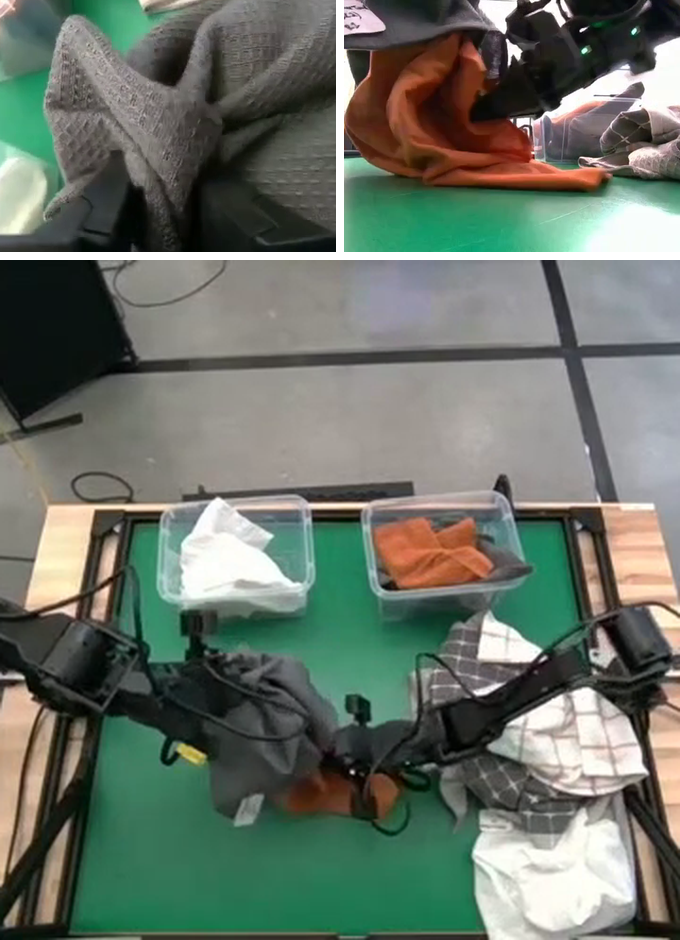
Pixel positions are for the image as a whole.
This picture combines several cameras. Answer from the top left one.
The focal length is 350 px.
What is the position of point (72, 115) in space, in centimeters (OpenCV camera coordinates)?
(-2.9, -0.3, 10.0)

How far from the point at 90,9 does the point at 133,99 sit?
433 millimetres

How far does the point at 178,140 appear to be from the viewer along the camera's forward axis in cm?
8.0

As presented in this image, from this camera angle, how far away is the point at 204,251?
0.085m

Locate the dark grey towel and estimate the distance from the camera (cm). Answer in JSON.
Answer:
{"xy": [146, 164], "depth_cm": 8.5}

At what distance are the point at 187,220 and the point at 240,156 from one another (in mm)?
21

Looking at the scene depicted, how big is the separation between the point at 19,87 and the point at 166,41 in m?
0.419

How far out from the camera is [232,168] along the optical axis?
0.090 meters

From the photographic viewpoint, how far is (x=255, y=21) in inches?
3.79

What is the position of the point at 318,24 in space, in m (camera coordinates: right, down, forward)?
(0.037, -0.025, 0.089)

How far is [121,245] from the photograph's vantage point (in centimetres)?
6.7

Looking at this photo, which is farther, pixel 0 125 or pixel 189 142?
pixel 0 125

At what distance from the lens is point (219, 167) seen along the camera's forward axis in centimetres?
8.8

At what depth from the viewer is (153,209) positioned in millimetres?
82

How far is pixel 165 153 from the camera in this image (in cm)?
8.1

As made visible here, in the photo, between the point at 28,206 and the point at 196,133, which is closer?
the point at 196,133

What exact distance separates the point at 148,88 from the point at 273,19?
0.133 feet
